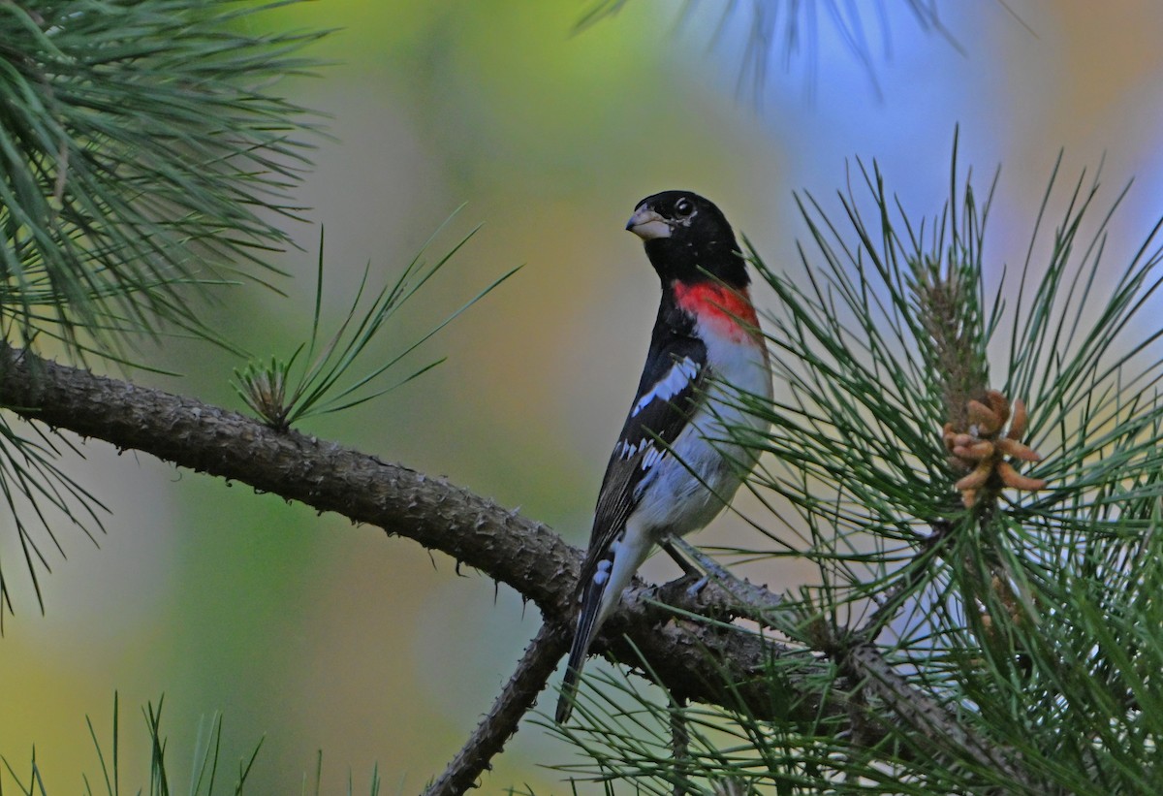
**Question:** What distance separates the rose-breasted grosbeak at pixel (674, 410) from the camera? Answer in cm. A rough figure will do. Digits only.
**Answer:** 60

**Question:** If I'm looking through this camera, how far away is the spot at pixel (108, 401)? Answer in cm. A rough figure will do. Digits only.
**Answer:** 46

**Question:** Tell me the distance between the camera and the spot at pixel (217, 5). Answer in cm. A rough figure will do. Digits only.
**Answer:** 40

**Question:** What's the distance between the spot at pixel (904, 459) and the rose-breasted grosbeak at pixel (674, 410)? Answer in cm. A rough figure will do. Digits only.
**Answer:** 23

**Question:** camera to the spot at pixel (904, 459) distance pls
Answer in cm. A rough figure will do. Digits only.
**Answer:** 37

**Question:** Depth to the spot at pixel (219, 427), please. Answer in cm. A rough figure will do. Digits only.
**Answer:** 46

